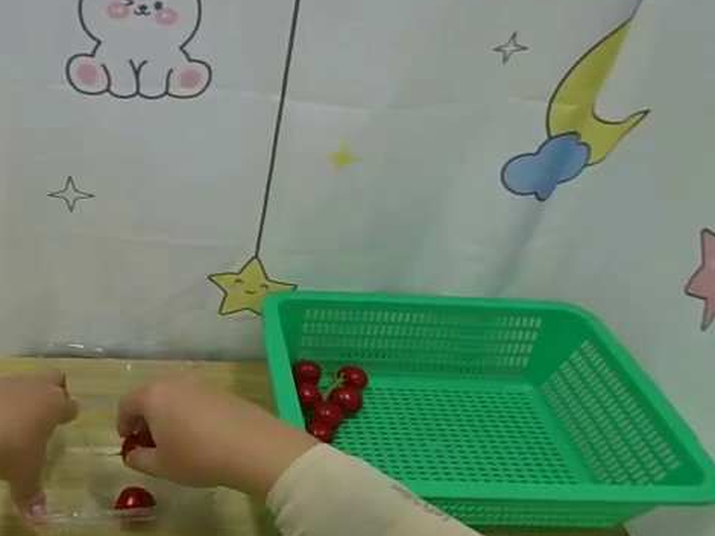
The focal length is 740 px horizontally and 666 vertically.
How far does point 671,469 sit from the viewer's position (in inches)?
27.07

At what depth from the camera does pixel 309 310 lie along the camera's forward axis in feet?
2.514

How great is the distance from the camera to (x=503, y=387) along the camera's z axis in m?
0.847

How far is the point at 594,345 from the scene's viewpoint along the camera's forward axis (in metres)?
0.801

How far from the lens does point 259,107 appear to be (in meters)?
0.630

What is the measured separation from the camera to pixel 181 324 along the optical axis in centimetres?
76.1

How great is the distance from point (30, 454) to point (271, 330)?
10.77 inches

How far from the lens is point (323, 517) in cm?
44.2

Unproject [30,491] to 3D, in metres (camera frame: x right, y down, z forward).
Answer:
(-0.236, 0.183, 0.504)

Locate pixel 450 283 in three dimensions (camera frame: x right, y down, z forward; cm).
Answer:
(9.0, 1.8, 80.3)

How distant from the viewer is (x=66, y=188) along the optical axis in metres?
0.636

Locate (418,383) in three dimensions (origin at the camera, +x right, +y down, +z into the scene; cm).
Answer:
(6.1, 13.8, 83.1)

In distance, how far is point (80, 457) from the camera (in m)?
0.631

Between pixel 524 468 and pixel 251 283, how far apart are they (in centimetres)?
32.4

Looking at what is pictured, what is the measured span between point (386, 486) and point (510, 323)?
0.395 metres
